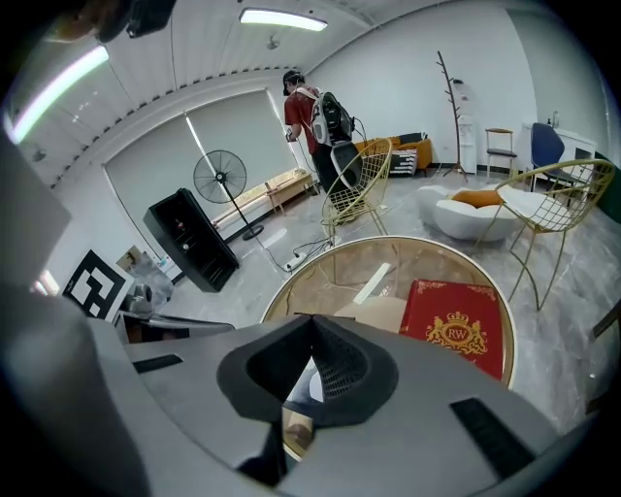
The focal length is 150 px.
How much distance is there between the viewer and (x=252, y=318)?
94.8 centimetres

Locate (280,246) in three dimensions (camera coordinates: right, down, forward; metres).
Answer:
(-0.363, 0.040, 1.678)

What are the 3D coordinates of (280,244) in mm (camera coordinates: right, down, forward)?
(-372, 18, 1716)

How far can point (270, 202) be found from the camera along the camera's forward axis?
286.4cm

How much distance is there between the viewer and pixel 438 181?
61.53 inches

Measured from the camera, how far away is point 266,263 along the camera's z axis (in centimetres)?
148.5

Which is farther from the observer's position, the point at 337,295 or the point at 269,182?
the point at 269,182

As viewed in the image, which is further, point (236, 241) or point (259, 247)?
point (236, 241)

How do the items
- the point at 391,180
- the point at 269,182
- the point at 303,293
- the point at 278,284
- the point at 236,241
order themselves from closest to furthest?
the point at 303,293 < the point at 278,284 < the point at 391,180 < the point at 236,241 < the point at 269,182

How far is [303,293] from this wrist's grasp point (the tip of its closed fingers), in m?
0.392

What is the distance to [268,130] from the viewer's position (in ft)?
8.415

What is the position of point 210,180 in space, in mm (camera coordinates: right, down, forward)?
(-1528, -935, 1845)

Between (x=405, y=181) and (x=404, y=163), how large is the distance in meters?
0.268

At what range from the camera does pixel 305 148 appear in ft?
9.795

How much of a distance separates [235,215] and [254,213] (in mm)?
378

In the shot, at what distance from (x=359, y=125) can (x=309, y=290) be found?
132.92 inches

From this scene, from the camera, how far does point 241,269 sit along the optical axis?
5.214 feet

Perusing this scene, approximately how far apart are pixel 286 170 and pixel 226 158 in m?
1.503

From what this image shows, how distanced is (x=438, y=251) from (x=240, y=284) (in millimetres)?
1521

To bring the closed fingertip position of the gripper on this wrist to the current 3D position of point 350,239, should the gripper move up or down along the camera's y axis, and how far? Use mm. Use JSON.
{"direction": "up", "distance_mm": 83}

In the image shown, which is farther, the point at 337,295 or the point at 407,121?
the point at 407,121

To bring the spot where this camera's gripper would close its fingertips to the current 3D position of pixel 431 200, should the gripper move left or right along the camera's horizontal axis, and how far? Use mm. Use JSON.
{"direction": "right", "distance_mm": 821}

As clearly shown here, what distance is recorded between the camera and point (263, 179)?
2.848 m

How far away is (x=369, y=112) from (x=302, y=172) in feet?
6.056

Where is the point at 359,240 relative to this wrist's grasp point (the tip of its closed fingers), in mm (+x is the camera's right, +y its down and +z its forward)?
(175, -61, 402)

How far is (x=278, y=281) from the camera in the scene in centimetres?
118.2

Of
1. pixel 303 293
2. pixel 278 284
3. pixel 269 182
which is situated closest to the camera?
pixel 303 293
